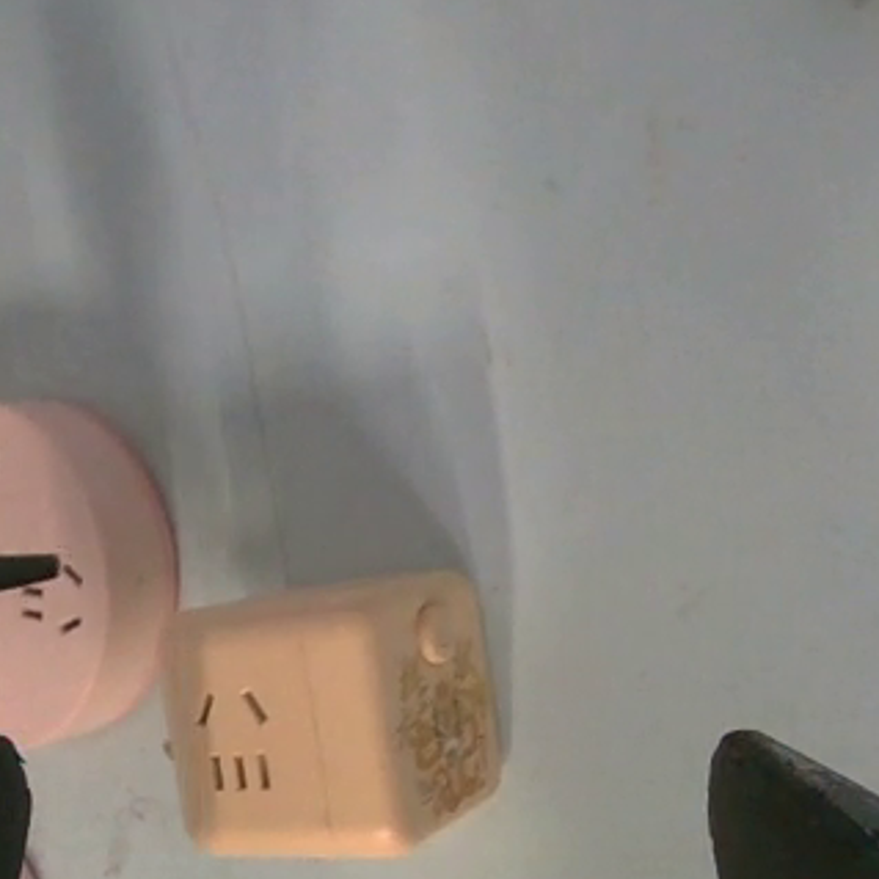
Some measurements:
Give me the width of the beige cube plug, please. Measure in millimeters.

approximately 74 millimetres

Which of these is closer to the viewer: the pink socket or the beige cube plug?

the beige cube plug

